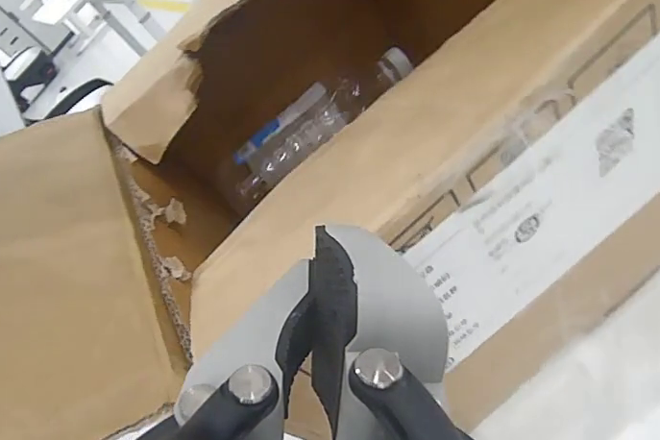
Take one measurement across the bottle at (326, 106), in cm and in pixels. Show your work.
Physical size ≈ 18.0 cm
Endpoints: (226, 193), (397, 47)
Apparent size = sqrt((397 - 226)^2 + (193 - 47)^2) = 225 px
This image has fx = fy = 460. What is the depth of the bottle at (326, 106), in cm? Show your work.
Distance = focal length * physical size / apparent size = 460 * 18.0 / 225 = 36.8 cm
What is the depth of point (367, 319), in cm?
9.2
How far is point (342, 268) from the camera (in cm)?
10.5
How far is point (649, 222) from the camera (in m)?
0.198
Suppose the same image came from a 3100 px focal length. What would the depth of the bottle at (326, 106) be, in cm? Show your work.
Distance = focal length * physical size / apparent size = 3100 * 18.0 / 225 = 248.0 cm
